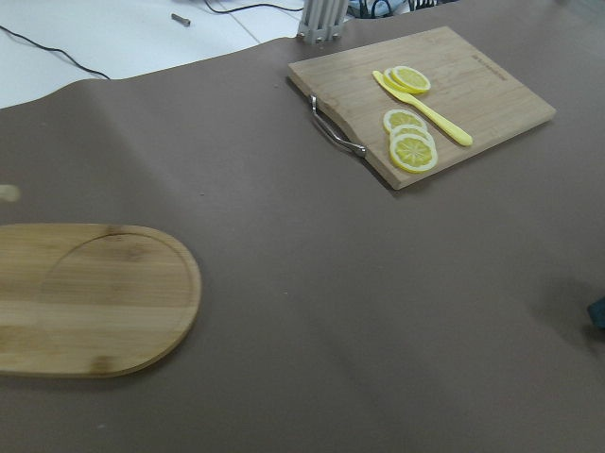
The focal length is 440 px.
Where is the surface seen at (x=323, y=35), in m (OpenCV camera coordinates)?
(0.031, -0.289, 0.654)

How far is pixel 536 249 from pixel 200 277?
36.8 centimetres

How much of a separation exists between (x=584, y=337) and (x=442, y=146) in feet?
0.854

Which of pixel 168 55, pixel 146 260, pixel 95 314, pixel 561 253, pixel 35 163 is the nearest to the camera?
pixel 95 314

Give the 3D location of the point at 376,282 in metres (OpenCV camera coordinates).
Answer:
(0.072, 0.052, 0.429)

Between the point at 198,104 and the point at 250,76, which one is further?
the point at 250,76

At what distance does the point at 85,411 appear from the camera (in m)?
0.317

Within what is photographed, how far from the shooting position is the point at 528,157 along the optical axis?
1.944 feet

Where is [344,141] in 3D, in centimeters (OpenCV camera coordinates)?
(5.1, -10.8, 53.8)

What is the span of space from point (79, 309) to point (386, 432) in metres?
0.264

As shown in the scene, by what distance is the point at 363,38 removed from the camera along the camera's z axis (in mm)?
691

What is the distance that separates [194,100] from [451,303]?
14.98 inches

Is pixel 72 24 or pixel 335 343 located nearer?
pixel 335 343

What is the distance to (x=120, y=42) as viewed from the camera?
0.760 meters

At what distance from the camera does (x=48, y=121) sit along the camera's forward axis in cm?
48.1

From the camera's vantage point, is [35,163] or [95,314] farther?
[35,163]

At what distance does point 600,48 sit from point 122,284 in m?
0.949

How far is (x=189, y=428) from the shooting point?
1.056 ft

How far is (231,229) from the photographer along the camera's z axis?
43.6 cm

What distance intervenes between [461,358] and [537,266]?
158mm

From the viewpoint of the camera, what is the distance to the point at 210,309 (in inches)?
15.03

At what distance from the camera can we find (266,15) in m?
0.899

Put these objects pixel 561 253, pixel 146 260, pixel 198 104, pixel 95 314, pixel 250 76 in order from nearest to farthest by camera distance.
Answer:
pixel 95 314, pixel 146 260, pixel 561 253, pixel 198 104, pixel 250 76
